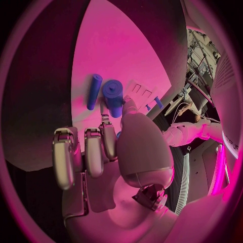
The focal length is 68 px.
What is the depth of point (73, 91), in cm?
8.6
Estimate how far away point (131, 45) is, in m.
0.077
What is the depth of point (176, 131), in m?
0.304
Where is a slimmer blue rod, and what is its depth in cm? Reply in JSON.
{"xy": [93, 91], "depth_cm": 9.1}
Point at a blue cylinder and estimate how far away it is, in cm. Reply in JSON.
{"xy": [113, 97], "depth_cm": 10.5}
